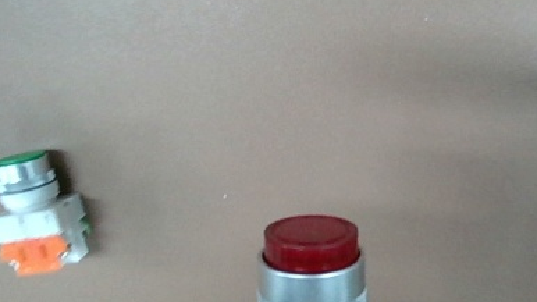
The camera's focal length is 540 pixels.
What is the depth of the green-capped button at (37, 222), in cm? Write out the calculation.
Real span ≈ 6.3 cm
Opposite edges: (15, 157), (53, 270)
Span in pixels = √((53 − 15)² + (270 − 157)²) = 119 px
Depth = focal length × real span ÷ span in pixels = 540 × 6.3 ÷ 119 = 28.6 cm
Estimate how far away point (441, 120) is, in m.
0.30
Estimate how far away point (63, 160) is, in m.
0.30
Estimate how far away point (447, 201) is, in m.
0.31
